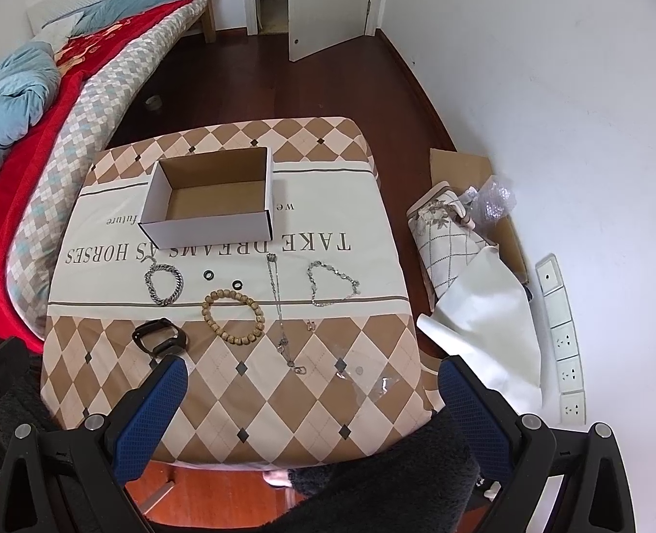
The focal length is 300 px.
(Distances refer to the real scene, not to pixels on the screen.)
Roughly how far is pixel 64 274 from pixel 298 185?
43.5 centimetres

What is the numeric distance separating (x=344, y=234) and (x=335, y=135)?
0.221 metres

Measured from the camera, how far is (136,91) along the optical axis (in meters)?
0.697

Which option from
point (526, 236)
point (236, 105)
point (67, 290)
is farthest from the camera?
point (236, 105)

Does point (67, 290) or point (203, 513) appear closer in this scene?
point (67, 290)

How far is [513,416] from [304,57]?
1.933m

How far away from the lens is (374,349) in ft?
1.193

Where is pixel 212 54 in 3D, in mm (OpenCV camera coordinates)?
(-737, -1411, 1502)

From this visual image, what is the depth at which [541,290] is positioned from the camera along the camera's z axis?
0.667 metres

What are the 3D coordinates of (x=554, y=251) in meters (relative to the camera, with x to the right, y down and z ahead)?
(0.597, -0.042, 0.619)

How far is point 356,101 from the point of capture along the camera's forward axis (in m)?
1.301

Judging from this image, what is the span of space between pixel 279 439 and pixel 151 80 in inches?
79.33

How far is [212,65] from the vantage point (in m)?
1.429

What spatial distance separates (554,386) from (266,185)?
32.59 inches

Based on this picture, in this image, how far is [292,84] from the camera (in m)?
1.333

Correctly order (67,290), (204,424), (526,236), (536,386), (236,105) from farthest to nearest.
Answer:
(236,105)
(526,236)
(536,386)
(67,290)
(204,424)

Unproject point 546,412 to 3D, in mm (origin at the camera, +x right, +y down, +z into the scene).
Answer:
(606, 392, 580)

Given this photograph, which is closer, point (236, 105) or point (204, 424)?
point (204, 424)

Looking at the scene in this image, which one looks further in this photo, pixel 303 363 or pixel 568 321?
pixel 568 321

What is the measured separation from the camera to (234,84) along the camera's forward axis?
132.3 cm

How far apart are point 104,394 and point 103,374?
28 millimetres

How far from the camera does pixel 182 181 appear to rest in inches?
17.01

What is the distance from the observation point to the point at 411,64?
1362 millimetres
